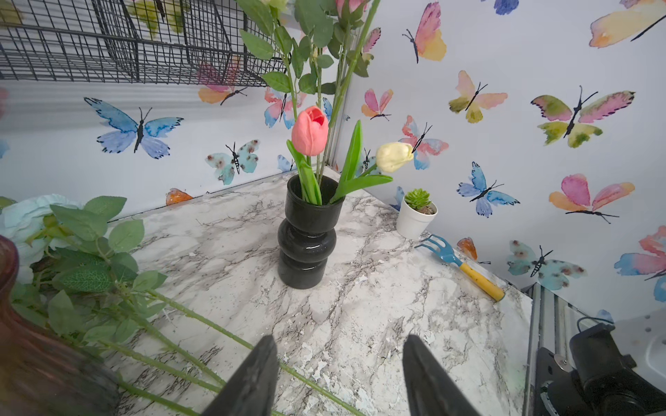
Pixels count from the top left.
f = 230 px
Question: Which has the larger depth value, the pink tulip at pixel <310, 131> or the spot at <202, 348>?
Answer: The spot at <202, 348>

Question: How far from the pale tulip at pixel <393, 156> is the pink tulip at pixel <310, 131>? A rough figure will do.
Answer: 10 cm

Question: The spot at <91, 236> — depth? A rough figure will do.
Answer: 27 cm

Question: Next, the distance between the spot at <91, 236> and the spot at <289, 188>. A rough figure will do.
Answer: 23 cm

Question: Tell me the distance from the camera to the spot at <225, 314>. A rough figure will do.
Answer: 37 cm

Question: What's the z-distance of the pale tulip at pixel <393, 156> from the camera? A rough figure will do.
Answer: 26 cm

Question: Depth reading at the spot at <590, 195>? A rough figure will do.
Answer: 50 cm

